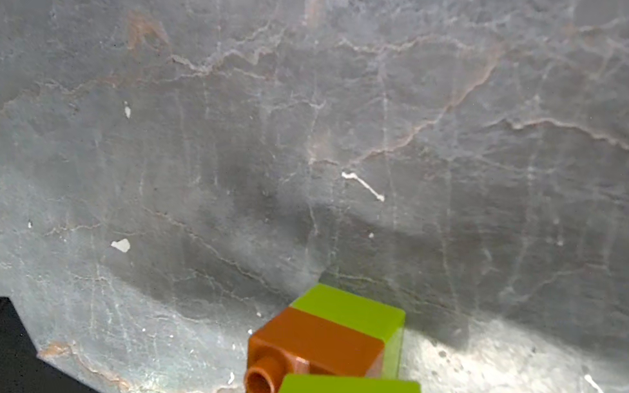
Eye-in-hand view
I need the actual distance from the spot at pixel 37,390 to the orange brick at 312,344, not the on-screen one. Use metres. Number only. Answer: 0.062
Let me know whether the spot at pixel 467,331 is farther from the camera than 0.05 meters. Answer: Yep
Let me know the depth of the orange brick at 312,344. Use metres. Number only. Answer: 0.113
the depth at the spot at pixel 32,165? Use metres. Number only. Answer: 0.212
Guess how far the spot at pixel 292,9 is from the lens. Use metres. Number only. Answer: 0.133
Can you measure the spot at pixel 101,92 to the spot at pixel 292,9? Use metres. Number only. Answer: 0.092
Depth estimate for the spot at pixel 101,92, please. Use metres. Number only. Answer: 0.180
